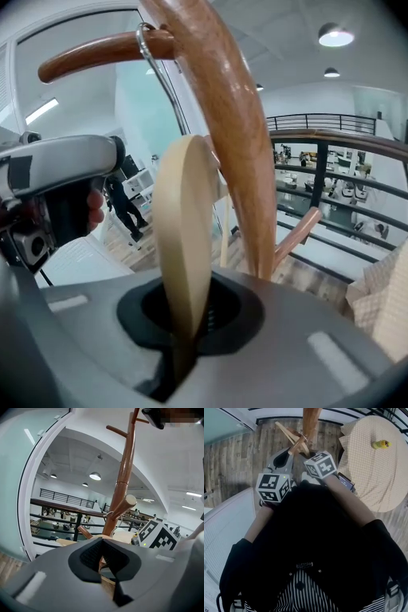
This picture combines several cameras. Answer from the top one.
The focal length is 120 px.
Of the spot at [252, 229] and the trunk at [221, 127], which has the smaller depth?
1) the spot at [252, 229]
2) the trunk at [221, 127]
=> 2
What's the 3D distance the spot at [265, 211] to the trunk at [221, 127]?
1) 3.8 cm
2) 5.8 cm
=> 2
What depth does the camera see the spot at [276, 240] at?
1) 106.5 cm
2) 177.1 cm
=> 1
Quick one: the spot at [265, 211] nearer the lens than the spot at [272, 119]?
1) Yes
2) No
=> 1
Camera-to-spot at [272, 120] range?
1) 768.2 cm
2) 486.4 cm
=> 2
